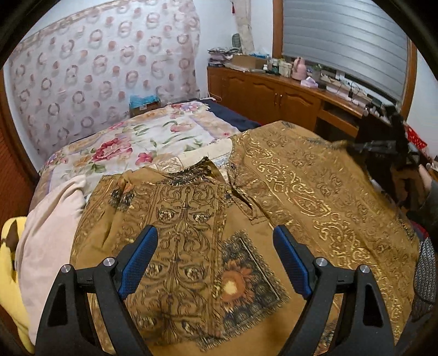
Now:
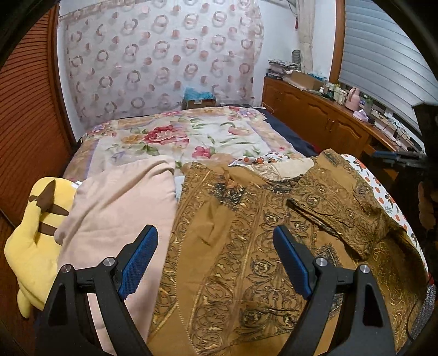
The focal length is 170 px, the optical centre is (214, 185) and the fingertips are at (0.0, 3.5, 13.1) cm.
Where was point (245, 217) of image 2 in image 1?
[134, 219]
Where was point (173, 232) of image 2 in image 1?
[73, 245]
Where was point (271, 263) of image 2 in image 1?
[163, 264]
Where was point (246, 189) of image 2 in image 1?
[136, 190]
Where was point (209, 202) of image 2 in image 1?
[106, 211]
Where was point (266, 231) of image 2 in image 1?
[159, 230]
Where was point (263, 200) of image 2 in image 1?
[157, 196]
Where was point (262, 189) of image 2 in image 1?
[156, 185]
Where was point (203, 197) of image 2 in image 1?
[104, 207]
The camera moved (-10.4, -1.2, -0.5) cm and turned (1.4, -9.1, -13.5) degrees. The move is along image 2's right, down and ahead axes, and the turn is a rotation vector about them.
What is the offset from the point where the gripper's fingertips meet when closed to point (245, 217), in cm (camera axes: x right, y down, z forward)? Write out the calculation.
Same point in image 1: (134, 219)
Lens distortion: too large to triangulate
Estimated depth ≈ 19.4 cm
Right of the camera ≈ 3.7 cm
Down from the camera ≈ 3.8 cm
From the fingertips = (right, down, depth) - fingertips = (3.7, 3.8, 19.4) - (0.0, 3.5, 13.1) = (3.7, 0.3, 6.3) cm
If I closed now, would that point be between the fingertips? no
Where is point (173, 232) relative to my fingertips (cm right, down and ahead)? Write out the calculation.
Same point in image 1: (73, 245)
Lens distortion: too large to triangulate
Estimated depth ≈ 16.0 cm
Right of the camera ≈ -4.0 cm
Down from the camera ≈ 4.7 cm
From the fingertips = (right, down, depth) - fingertips = (-4.0, 4.7, 16.0) - (0.0, 3.5, 13.1) = (-4.0, 1.2, 2.9) cm
If I closed now, would that point be between the fingertips? no
